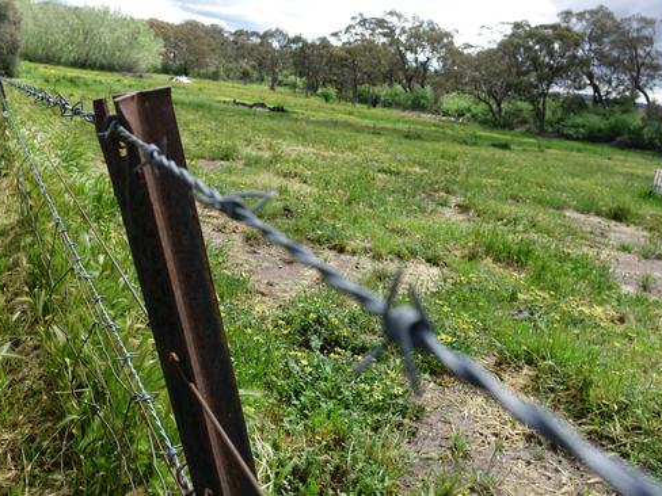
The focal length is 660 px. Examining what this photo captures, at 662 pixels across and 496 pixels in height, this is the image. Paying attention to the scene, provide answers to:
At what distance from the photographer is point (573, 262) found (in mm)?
8239

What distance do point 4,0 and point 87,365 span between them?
49.5 metres

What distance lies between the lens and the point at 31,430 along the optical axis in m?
3.06

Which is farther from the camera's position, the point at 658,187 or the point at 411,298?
the point at 658,187

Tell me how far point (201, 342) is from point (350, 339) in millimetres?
3305

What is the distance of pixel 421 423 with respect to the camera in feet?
13.1

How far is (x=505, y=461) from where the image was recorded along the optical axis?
3.74 meters

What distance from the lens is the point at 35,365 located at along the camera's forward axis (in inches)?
139

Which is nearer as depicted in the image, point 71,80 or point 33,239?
point 33,239

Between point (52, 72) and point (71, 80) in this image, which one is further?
point (52, 72)

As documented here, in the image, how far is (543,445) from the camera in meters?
3.95

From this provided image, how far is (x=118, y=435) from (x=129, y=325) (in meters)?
0.68

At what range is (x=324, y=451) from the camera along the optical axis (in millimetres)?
3405

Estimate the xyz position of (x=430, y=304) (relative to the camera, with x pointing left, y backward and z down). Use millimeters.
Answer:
(-887, -5955, 504)

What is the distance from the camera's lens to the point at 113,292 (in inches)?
143

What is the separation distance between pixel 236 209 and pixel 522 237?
7929 mm

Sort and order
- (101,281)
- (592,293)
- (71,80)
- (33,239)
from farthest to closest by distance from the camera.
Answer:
(71,80)
(592,293)
(33,239)
(101,281)

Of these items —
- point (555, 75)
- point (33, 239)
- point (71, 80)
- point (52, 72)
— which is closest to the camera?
point (33, 239)

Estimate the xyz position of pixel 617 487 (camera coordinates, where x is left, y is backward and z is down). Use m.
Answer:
(-0.30, -0.70, 0.25)

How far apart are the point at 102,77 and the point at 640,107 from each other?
5201 cm

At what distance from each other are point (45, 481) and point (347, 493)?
1353 mm

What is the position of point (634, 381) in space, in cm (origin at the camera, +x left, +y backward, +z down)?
(-207, -464, 91)

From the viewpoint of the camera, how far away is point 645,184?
21.8 meters
